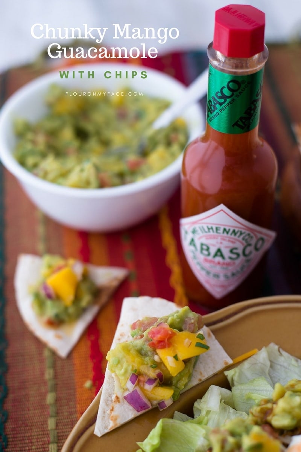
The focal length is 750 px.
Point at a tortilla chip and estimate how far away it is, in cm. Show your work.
Position in the image: (128, 316)
Endpoints: (94, 432), (203, 326)
Apparent size = √((203 − 94)² + (432 − 326)²) = 152 px
True size ≈ 7.1 cm
Distance from the camera = focal length × true size ÷ apparent size = 750 × 7.1 ÷ 152 = 35.0 cm
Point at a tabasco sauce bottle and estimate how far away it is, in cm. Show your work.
Position in the image: (230, 169)
Endpoints: (218, 307), (241, 6)
Apparent size = √((241 − 218)² + (307 − 6)²) = 302 px
True size ≈ 14.8 cm
Distance from the camera = focal length × true size ÷ apparent size = 750 × 14.8 ÷ 302 = 36.8 cm
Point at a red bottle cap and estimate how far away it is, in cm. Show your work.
Position in the image: (239, 31)
Endpoints: (234, 57), (243, 4)
Apparent size = √((243 − 234)² + (57 − 4)²) = 54 px
True size ≈ 2.3 cm
Distance from the camera = focal length × true size ÷ apparent size = 750 × 2.3 ÷ 54 = 31.9 cm
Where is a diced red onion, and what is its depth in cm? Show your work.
Position in the image: (137, 400)
Endpoints: (128, 392), (148, 408)
Apparent size = √((148 − 128)² + (408 − 392)²) = 26 px
True size ≈ 1.2 cm
Distance from the camera = focal length × true size ÷ apparent size = 750 × 1.2 ÷ 26 = 34.6 cm
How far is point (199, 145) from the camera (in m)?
0.371
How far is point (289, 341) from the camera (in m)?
0.360
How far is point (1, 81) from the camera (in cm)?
59.5
